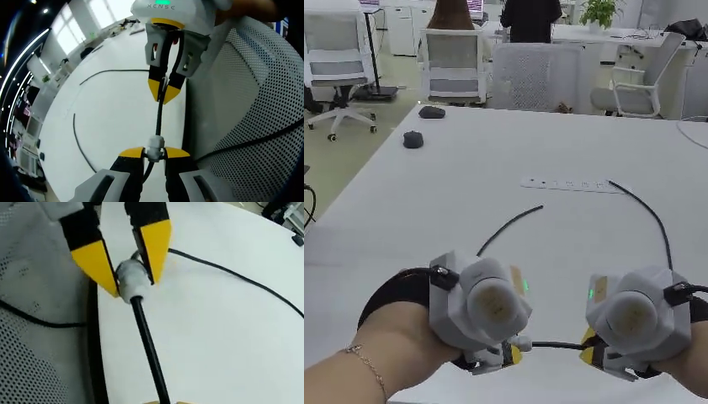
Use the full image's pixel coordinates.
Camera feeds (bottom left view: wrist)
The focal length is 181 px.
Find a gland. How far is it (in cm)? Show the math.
Location: (130, 278)
Endpoints: (118, 284), (147, 270)
Size in pixels = √((147 − 118)² + (284 − 270)²) = 32 px
Real size ≈ 2.1 cm
Depth = focal length × real size / size in pixels = 181 × 2.1 / 32 = 11.9 cm
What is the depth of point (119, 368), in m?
0.192
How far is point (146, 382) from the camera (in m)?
0.195
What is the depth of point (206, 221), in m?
0.388
